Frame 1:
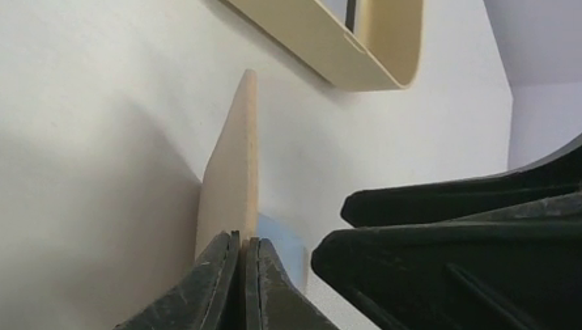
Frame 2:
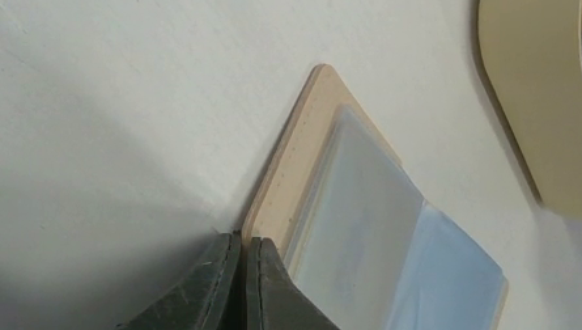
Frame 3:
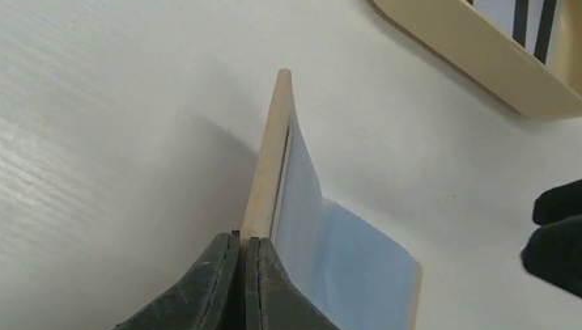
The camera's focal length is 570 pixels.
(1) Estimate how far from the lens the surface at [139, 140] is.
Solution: about 206 mm
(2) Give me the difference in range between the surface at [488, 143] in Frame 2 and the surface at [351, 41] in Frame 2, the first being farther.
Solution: about 88 mm
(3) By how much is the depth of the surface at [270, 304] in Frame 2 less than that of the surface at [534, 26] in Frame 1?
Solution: 694 mm
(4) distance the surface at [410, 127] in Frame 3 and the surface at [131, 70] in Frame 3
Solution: about 145 mm
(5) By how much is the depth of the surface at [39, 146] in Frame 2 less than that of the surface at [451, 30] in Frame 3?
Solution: 168 mm
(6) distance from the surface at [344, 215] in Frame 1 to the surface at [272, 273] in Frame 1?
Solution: about 139 mm
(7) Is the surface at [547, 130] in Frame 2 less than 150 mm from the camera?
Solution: no
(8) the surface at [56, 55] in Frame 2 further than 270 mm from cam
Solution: no
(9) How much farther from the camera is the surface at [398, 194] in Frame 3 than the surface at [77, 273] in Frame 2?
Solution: 160 mm
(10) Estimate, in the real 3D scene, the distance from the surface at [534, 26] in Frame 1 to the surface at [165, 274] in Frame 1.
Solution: about 721 mm
